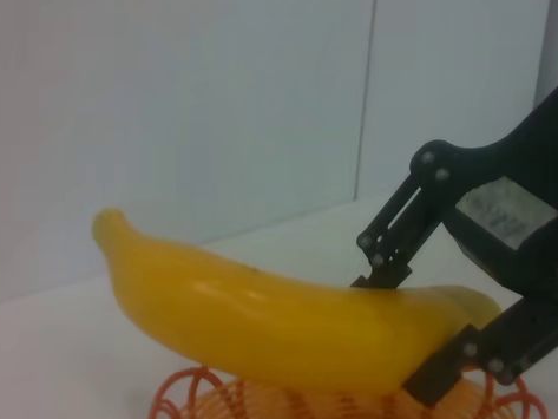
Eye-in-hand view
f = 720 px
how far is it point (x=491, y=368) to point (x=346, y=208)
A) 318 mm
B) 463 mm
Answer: B)
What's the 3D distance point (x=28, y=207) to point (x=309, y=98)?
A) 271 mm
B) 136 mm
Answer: A)
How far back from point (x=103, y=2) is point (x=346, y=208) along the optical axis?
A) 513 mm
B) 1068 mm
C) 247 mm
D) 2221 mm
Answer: C)
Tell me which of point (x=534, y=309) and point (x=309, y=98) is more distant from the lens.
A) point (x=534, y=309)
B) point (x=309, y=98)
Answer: B)
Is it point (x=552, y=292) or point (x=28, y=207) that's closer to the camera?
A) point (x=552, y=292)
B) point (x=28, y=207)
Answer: A)
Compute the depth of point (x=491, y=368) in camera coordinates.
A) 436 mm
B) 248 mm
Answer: B)
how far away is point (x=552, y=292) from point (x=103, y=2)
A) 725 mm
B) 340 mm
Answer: B)
